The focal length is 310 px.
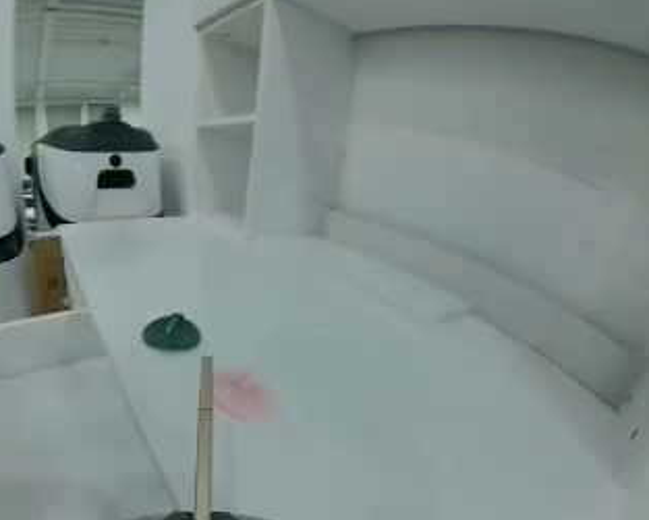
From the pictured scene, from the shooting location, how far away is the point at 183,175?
138.5 centimetres

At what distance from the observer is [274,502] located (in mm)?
137

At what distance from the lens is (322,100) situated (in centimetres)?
71.8

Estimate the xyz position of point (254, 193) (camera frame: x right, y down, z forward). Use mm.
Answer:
(-138, -140, 660)

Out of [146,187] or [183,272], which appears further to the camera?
[146,187]

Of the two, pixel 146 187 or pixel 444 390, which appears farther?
pixel 146 187

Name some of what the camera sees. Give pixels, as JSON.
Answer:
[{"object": "thin stick", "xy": [202, 450]}]

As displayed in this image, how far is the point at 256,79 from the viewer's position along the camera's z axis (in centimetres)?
86.4

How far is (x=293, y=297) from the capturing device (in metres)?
0.424

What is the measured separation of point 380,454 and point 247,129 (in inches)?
28.47

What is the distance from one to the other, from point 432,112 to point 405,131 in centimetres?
6.7

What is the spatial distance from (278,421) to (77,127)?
1.414 meters

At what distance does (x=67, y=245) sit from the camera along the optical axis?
1.513 ft

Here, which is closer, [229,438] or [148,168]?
[229,438]

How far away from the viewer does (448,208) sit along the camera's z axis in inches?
25.35

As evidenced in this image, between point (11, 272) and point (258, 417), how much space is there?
1.229 m

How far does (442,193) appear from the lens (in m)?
0.651

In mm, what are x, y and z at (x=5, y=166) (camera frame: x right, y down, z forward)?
(-1094, -456, 791)
